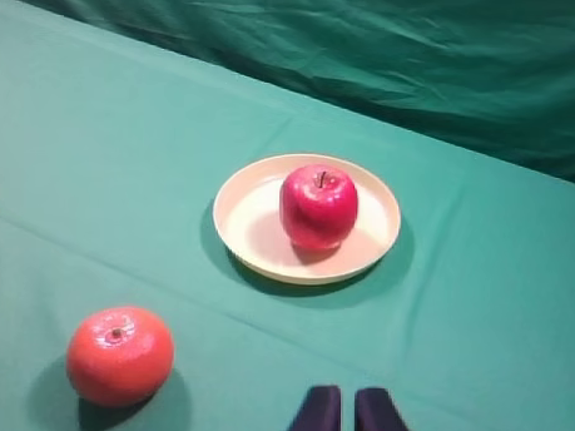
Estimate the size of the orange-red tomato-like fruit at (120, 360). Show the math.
True size ≈ 7.3 cm
Opposite edges: (120, 307), (120, 407)
Apparent size = 407 - 307 = 100 px
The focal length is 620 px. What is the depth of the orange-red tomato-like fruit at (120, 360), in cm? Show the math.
Distance = focal length × true size / apparent size = 620 × 7.3 / 100 = 45.3 cm
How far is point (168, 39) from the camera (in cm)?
88.2
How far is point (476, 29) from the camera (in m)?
0.694
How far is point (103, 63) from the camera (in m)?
0.816
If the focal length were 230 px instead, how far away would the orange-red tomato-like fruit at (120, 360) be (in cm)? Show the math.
Distance = focal length × true size / apparent size = 230 × 7.3 / 100 = 16.8 cm
